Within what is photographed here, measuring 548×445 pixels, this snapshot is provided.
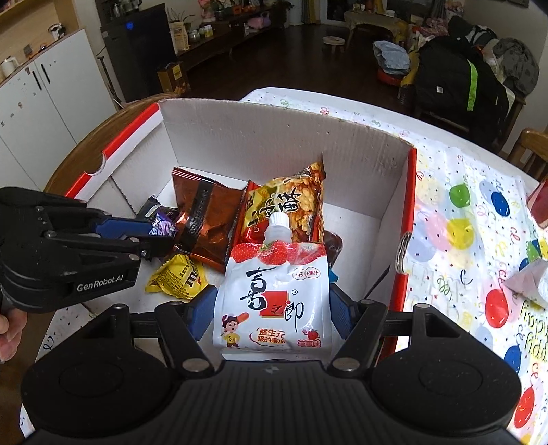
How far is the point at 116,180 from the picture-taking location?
0.750ft

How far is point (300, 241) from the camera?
0.610 ft

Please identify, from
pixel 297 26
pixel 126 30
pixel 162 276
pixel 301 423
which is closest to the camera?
pixel 301 423

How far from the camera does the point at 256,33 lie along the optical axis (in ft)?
8.450

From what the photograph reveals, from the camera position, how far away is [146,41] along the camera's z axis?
1.384 meters

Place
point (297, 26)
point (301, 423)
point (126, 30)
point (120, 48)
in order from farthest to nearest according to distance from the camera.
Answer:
point (297, 26) > point (120, 48) > point (126, 30) > point (301, 423)

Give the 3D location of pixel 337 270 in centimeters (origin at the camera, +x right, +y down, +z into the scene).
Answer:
(6.4, 4.0, 23.9)

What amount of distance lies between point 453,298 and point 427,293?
0.034 m

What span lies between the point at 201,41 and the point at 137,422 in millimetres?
2731

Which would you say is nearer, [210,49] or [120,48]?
[120,48]

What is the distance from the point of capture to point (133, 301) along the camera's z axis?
0.755 ft

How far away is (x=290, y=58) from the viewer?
88.68 inches

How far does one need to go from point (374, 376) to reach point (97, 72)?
193.6cm

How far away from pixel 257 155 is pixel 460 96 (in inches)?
65.66

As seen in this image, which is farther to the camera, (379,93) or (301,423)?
(379,93)

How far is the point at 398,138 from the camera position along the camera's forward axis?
0.601 ft

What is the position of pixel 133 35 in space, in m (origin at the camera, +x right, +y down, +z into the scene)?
(-0.993, -1.395, 1.253)

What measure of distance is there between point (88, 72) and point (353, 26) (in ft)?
8.998

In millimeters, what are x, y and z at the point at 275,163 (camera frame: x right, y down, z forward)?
(5, -69, 265)

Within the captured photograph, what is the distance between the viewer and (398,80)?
1.736m

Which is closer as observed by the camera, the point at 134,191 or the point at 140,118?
the point at 140,118

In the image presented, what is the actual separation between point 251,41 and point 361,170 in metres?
3.498

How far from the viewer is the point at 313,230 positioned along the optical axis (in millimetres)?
191
